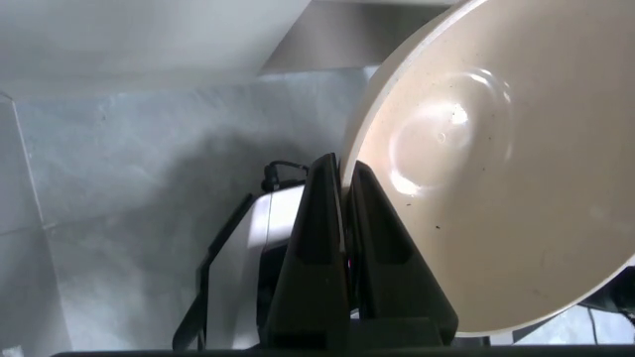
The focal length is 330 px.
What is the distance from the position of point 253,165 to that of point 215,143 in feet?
0.325

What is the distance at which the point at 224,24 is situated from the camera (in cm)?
37.7

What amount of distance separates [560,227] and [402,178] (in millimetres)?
83

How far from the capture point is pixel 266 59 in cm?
54.6

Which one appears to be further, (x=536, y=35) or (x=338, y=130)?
(x=338, y=130)

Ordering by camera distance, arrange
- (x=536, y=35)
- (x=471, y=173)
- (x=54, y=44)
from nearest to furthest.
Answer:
(x=536, y=35) < (x=471, y=173) < (x=54, y=44)

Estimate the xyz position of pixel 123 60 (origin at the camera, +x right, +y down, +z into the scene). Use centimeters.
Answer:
(-24.8, -15.5, 40.8)

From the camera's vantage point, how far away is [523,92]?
16.1 cm

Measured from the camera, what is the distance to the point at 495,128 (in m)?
0.170

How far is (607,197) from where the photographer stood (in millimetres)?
153

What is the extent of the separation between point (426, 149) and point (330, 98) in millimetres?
700

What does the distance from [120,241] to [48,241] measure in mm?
119

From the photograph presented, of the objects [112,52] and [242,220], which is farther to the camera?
[242,220]

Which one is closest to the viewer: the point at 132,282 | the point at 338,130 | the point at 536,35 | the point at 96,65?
the point at 536,35

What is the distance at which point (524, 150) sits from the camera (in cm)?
17.2

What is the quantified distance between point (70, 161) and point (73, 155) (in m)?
0.013

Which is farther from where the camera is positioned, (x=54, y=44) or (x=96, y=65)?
(x=96, y=65)

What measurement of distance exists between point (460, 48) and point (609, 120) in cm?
8.2

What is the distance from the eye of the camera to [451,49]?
13.8 cm

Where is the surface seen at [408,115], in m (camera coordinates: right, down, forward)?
(0.044, -0.032, 0.155)

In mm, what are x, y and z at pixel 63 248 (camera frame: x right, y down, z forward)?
(-490, 128, 613)

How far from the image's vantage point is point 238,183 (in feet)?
2.485

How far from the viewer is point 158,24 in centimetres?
34.0
